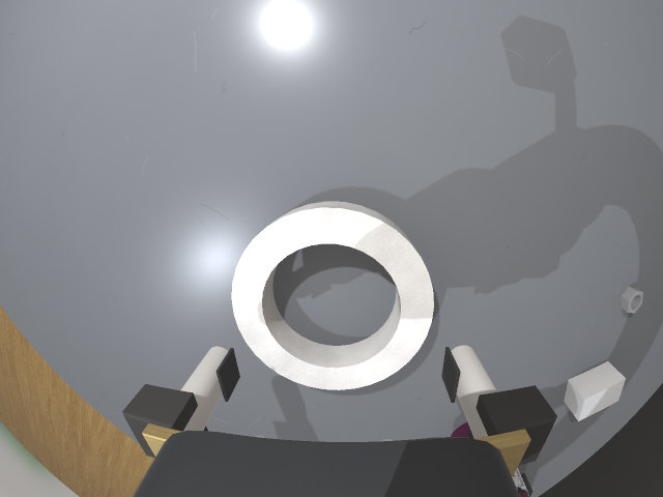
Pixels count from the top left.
**Question:** How far into the scene is the block @ 594,390, counting from the camera?
**Answer:** 6.7 inches.

**Question:** How far into the scene is pixel 492,107, counting from the camera?
**Answer:** 5.9 inches.

**Question:** How far into the scene is the nut @ 628,298, counting from the camera?
**Answer:** 6.4 inches.

**Question:** How far into the scene is pixel 90,341, counting from the camera?
**Answer:** 8.9 inches.

**Question:** How far into the scene is pixel 286,435, counting from the camera?
**Answer:** 9.0 inches.

**Question:** How far into the scene is pixel 220,232, counting from the camera?
**Answer:** 7.3 inches.

